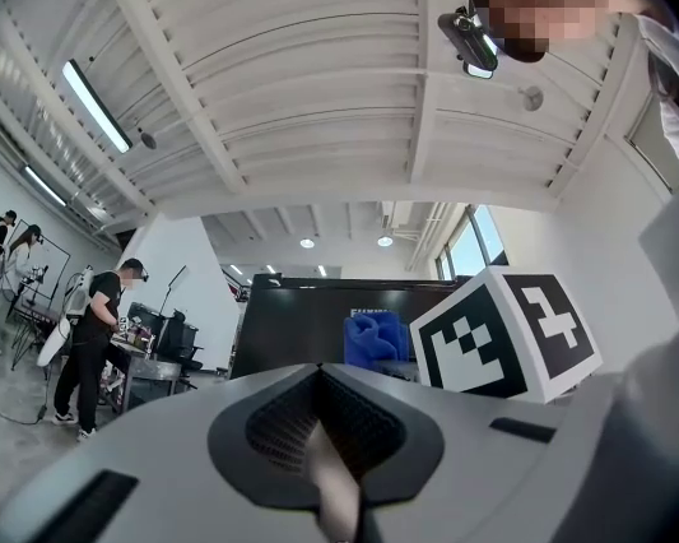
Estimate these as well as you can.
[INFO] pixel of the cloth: (372, 338)
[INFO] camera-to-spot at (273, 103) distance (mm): 1296
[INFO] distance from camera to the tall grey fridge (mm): can't see any tall grey fridge
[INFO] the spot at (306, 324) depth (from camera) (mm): 279
